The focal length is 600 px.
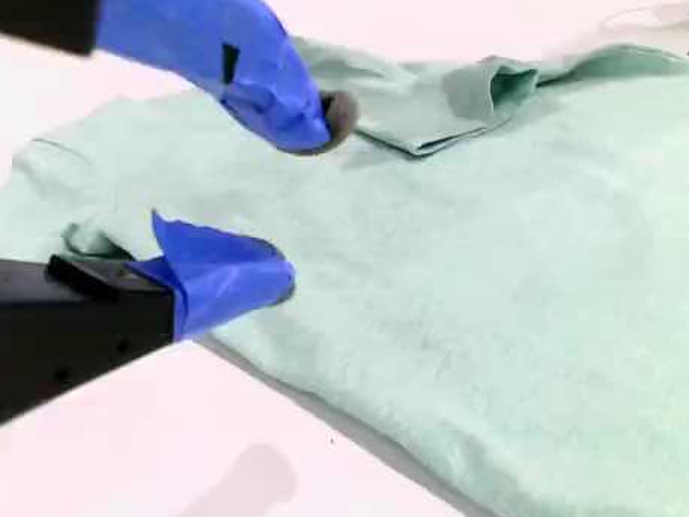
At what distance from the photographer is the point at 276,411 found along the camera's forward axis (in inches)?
9.27

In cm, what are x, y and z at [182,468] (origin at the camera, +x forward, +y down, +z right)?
(21.7, 7.9, -6.1)

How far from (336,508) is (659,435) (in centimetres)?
11.7

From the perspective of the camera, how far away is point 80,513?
8.09 inches

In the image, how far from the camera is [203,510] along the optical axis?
0.664 feet

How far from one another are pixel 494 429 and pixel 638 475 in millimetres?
49

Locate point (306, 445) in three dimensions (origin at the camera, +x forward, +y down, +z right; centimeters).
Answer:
(22.1, 7.1, -1.5)

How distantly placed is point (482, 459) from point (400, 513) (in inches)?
1.34

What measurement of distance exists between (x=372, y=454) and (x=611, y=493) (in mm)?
81

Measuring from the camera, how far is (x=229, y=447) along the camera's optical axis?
0.224 m

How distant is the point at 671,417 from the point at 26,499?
0.239 metres

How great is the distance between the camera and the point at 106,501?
0.209 metres

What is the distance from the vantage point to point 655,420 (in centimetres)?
21.2

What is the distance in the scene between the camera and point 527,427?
0.214 m

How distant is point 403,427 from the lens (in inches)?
8.59

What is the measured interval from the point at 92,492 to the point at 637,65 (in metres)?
0.432

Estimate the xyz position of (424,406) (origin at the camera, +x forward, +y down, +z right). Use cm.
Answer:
(22.4, 5.7, 3.1)

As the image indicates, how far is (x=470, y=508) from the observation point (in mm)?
195
